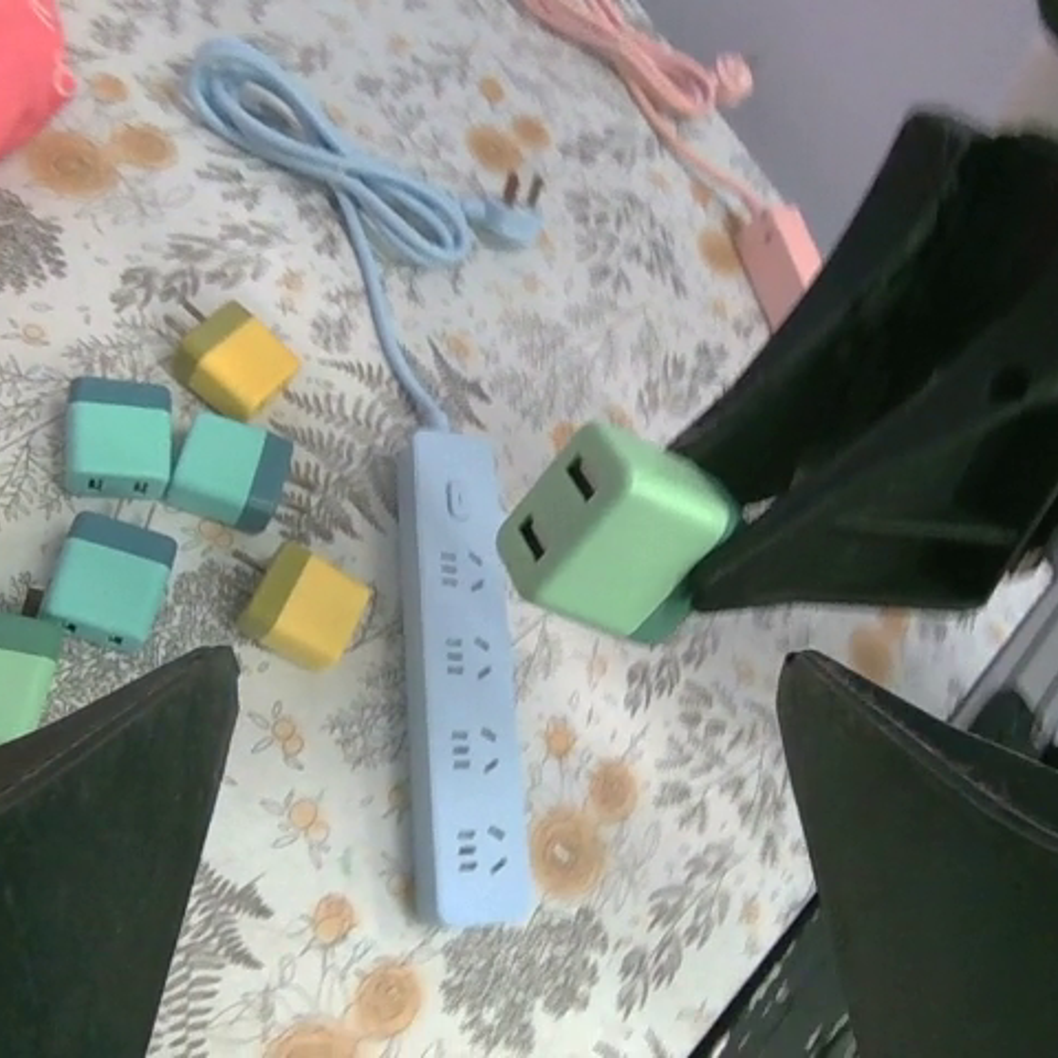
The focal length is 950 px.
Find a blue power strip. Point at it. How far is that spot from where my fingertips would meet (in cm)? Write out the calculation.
Where the fingertips would meet: at (509, 659), depth: about 14.9 cm
Blue power strip: at (466, 662), depth: about 43.0 cm
Forward = object depth - fingertip depth = 43.0 - 14.9 = 28.1 cm
Right of the fingertips: about -2.3 cm
Down from the fingertips: about 3.7 cm
Distance = sqrt(forward^2 + right^2 + down^2) = sqrt(28.1^2 + (-2.3)^2 + 3.7^2) = 28.4 cm
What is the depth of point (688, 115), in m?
0.720
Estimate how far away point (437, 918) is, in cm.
38.5
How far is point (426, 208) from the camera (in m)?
0.544
